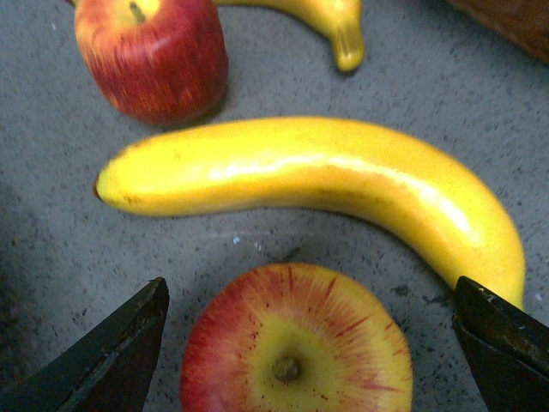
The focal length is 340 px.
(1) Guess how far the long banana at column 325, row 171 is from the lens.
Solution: Roughly 138 millimetres
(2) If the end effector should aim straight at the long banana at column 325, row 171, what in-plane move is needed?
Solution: Right 12 millimetres, then up 14 millimetres
